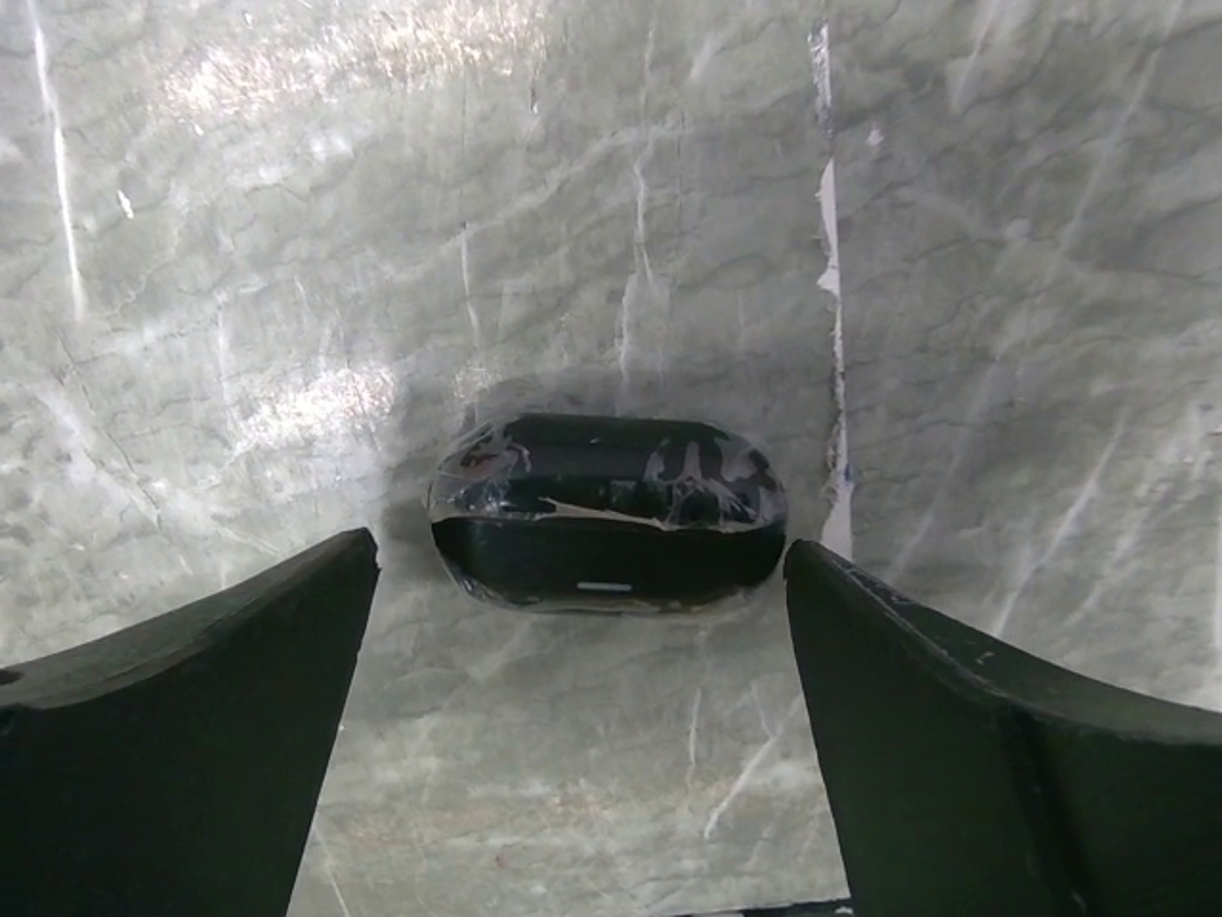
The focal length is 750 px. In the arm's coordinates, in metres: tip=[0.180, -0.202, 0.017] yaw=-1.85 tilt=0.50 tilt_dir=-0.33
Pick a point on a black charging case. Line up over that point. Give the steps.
Black charging case: pixel (608, 505)
Going straight down, the gripper lands at: (578, 552)
Gap right in the image ≈ 0.005 m
Gap up in the image ≈ 0.017 m
Image right, in the arm's axes = (cos(yaw), sin(yaw)) = (cos(-1.85), sin(-1.85)) = (-0.276, -0.961)
Image up, in the arm's axes = (-sin(yaw), cos(yaw)) = (0.961, -0.276)
Move = gap right × image right + gap up × image up = 0.005 × (-0.276, -0.961) + 0.017 × (0.961, -0.276) = (0.015, -0.009) m
New position = tip + move = (0.180, -0.202) + (0.015, -0.009) = (0.195, -0.211) m
Length of the move = √(0.015² + (-0.009)²) = 0.017 m
Lined up before the move (within 0.02 m)? 0.017 < 0.02, so yes
